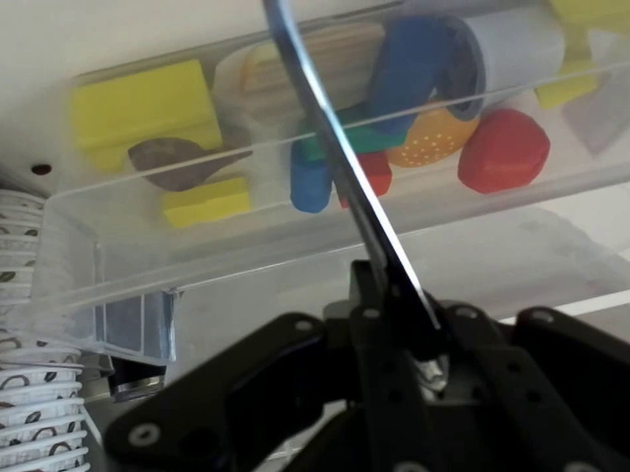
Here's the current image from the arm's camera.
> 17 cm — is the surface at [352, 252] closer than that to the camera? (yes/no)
No
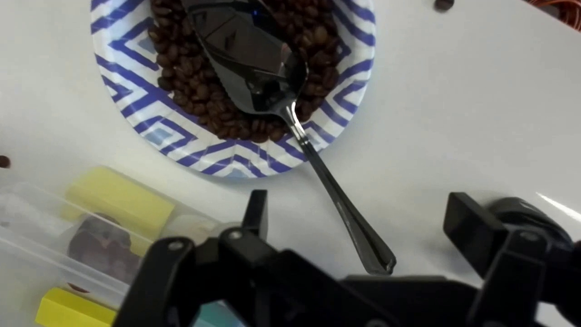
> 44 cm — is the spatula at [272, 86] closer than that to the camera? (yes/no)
Yes
